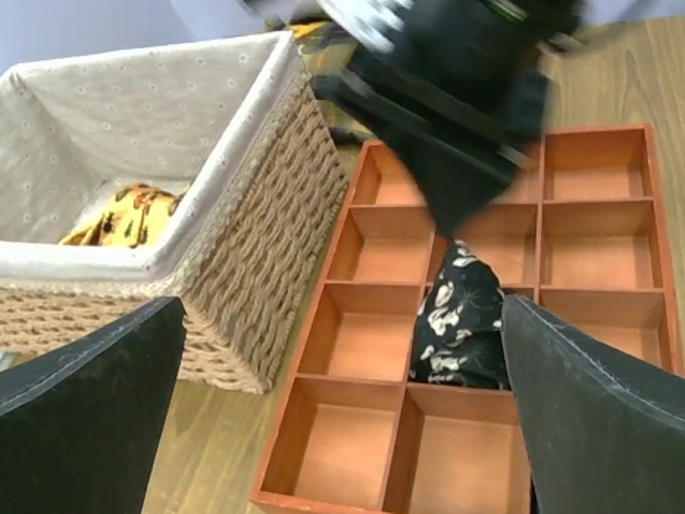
Point (347, 245) and point (147, 294): which one is nearer to the camera?
point (147, 294)
Compute the depth of point (224, 34) in camera coordinates. Give it in centimeters.
88.2
Tell me the distance from the viewpoint to point (228, 191). Give it in centimeters.
40.9
Report the point-to-point distance between point (347, 245) and point (228, 191). Give it in centimeters.
14.5
Along the viewing direction, how far away is point (506, 467)? Give it in centimeters.
38.3
How far would I have to move to get from point (147, 294) to point (393, 479) in a straight line? Give it in centimeters.
19.7
How far away does point (462, 356) sit from the point where this was shot? Give it in centimeters.
36.5
Estimate how far from the lens point (393, 479) is. Give it in centimeters.
36.7
